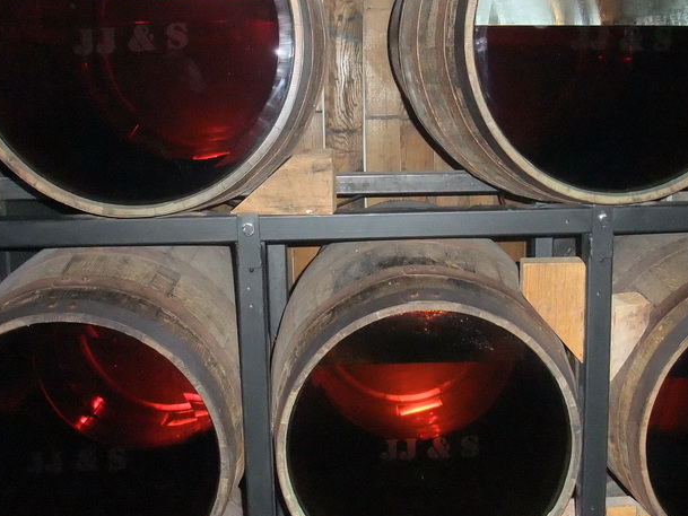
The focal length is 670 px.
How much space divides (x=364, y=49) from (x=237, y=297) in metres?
1.55

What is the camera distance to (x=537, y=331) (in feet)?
4.75

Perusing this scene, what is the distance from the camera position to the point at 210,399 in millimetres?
1512

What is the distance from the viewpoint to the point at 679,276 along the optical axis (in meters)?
1.60

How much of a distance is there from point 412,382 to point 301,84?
743mm

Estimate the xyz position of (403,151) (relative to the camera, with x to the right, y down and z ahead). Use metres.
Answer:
(0.26, -0.46, 2.87)

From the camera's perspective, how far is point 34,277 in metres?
1.71

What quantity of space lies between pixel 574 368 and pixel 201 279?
1.01 metres

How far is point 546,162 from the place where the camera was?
1400 mm

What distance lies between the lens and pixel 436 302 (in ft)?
4.67

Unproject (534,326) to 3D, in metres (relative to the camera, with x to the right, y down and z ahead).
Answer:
(0.43, 0.15, 1.47)

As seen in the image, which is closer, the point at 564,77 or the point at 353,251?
the point at 564,77

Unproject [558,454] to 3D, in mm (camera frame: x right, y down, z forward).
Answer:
(502, 457, 1555)

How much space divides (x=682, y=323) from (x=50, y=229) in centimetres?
146

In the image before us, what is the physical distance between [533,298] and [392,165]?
4.60ft

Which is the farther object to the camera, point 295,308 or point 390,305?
point 295,308

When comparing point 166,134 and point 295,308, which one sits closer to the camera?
point 166,134

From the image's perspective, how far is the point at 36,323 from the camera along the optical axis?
5.08 feet

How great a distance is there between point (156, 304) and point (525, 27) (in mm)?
1011

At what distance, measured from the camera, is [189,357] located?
1505mm

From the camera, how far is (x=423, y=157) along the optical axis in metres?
2.87
